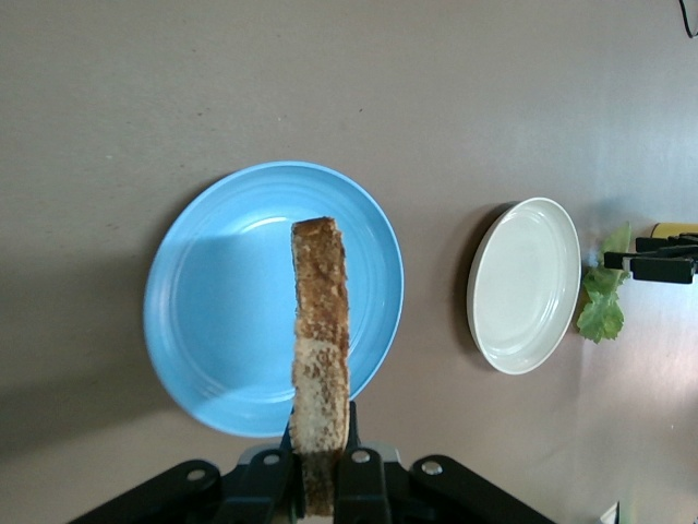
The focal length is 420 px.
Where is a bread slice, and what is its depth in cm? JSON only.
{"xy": [321, 370], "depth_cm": 12.1}
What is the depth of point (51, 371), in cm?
25.0
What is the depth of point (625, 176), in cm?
61.8
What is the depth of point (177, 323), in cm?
27.6
